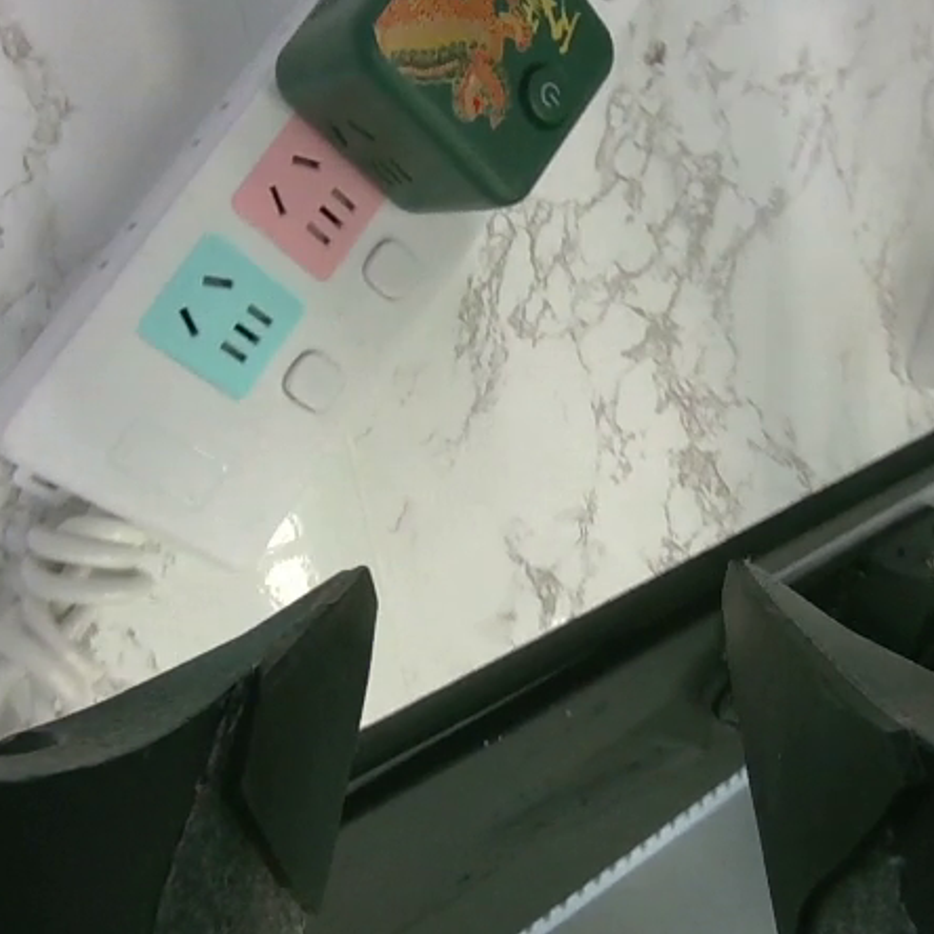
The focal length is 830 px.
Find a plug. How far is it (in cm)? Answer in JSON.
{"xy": [449, 74], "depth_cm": 18.4}
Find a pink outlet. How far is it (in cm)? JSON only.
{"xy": [308, 200], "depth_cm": 23.1}
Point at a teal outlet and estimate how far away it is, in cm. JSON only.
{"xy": [217, 327], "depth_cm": 22.4}
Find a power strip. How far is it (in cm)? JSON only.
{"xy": [186, 379], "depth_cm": 22.3}
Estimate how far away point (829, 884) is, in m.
0.093
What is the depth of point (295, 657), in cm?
10.6
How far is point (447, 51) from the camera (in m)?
0.183
